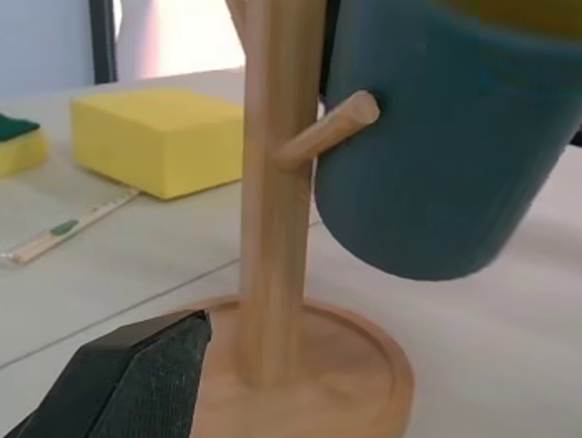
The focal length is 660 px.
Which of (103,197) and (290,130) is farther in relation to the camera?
(103,197)

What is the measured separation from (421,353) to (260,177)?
14.0cm

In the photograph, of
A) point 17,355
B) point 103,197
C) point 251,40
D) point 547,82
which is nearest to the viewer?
point 547,82

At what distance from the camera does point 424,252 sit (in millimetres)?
224

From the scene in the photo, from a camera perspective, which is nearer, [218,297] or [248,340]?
[248,340]

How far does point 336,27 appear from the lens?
8.14 inches

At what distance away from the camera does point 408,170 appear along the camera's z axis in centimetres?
19.8

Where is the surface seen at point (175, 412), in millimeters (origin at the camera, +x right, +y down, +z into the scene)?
(-15, 26, 87)

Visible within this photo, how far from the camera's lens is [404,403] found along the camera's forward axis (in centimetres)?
26.5

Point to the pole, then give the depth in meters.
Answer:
(276,134), 0.224 meters

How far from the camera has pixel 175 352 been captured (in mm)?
89

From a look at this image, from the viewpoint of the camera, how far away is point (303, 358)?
29.3 centimetres

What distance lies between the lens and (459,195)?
7.87 inches

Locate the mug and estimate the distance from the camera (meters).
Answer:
(476, 89), 0.173 meters

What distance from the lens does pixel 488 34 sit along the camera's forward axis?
0.533 ft

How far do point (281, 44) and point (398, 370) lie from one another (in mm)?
149

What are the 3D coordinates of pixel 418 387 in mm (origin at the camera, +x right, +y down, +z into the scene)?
(59, 78, 295)

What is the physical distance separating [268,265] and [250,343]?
0.039m

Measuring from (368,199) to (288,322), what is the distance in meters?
0.073
